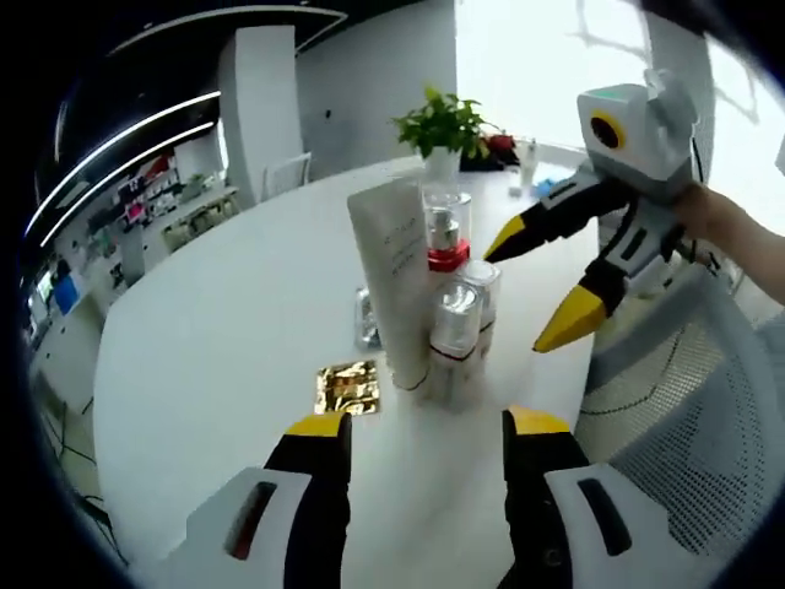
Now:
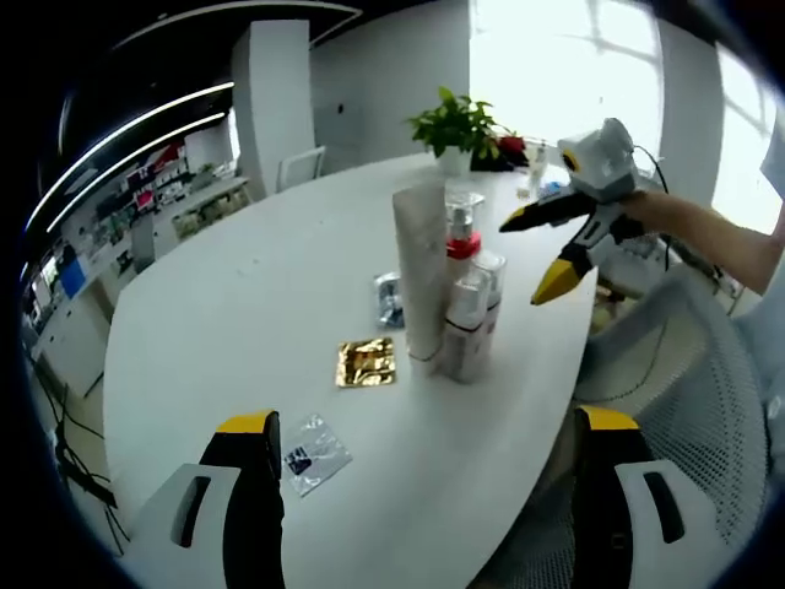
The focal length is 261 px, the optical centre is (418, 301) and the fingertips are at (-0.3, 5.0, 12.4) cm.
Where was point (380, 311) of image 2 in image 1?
[362, 329]
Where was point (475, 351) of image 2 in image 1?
[465, 379]
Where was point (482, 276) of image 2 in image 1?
[473, 293]
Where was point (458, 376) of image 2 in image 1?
[448, 405]
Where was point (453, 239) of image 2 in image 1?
[436, 250]
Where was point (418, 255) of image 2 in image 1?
[391, 268]
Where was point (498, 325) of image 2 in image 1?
[492, 347]
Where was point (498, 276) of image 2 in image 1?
[491, 291]
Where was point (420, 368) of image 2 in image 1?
[405, 397]
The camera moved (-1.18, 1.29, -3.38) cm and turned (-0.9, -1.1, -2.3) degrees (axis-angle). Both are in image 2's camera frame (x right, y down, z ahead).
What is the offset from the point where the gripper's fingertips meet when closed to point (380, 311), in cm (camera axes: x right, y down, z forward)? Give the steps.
Same point in image 1: (362, 329)
Lens distortion: small
Corrected for the turn = (362, 329) rotated by (0.9, 1.1, 2.3) degrees = (366, 323)
Shift in x = 366 - 380 = -14 px
Pixels from centre = 366 - 418 = -52 px
Depth = (focal length · move right - pixels from centre · move ahead) / shift = (261 · (-1.18) - (-52) · (-3.38)) / (-14) = (-307.98 - 175.76) / (-14) = -483.74 / (-14) = 34.6 cm
Right of the camera = (x - centre x) · depth / focal length = (380 - 418) · 34.6 / 261 = -5.0 cm
Down from the camera = (y - centre y) · depth / focal length = (311 - 301) · 34.6 / 261 = 1.3 cm
Offset = (right, down, depth) - fingertips = (-5.0, 1.3, 34.6) - (-0.3, 5.0, 12.4) = (-4.7, -3.7, 22.2) cm
Between the fingers? no
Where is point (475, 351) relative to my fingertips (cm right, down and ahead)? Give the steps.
Same point in image 1: (465, 379)
Lens distortion: small
Corrected for the turn = (465, 379) rotated by (0.9, 1.1, 2.3) degrees = (467, 377)
Shift in y = 377 - 351 = 26 px
Pixels from centre = 377 - 301 = 76 px
Depth = (focal length · move down - pixels from centre · move ahead) / shift = (261 · 1.29 - 76 · (-3.38)) / 26 = (336.69 - (-256.88)) / 26 = 593.57 / 26 = 22.8 cm
Right of the camera ≈ 5.1 cm
Down from the camera ≈ 4.5 cm
Offset = (right, down, depth) - fingertips = (5.1, 4.5, 22.8) - (-0.3, 5.0, 12.4) = (5.4, -0.5, 10.4) cm
Between the fingers? no
